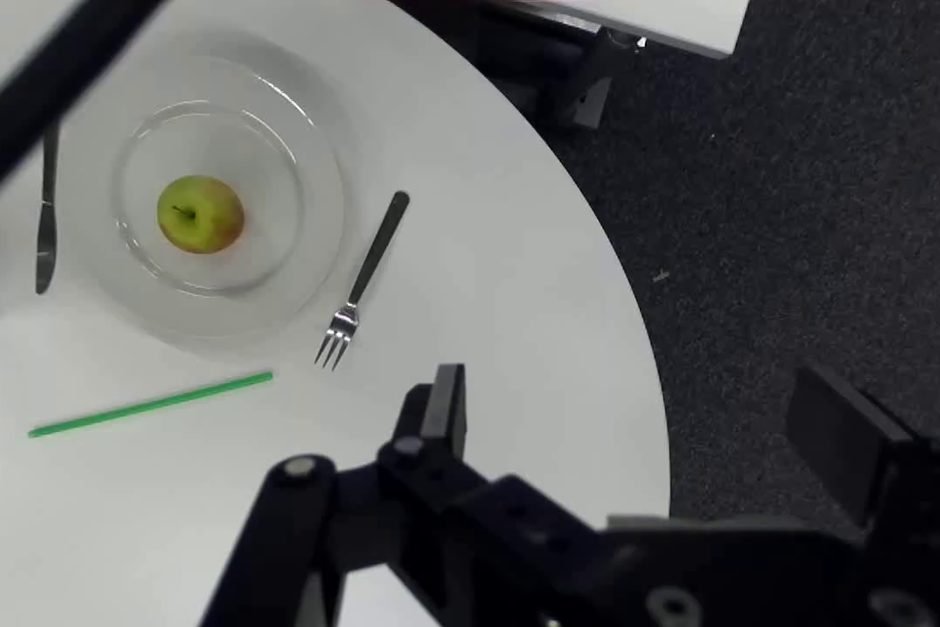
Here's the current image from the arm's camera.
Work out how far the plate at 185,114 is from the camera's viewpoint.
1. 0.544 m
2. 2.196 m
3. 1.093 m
1
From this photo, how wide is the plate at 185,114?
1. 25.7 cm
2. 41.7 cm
1
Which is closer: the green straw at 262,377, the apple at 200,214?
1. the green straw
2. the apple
2
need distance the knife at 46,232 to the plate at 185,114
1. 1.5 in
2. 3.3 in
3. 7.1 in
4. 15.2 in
3
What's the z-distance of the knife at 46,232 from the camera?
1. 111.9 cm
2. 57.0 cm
2
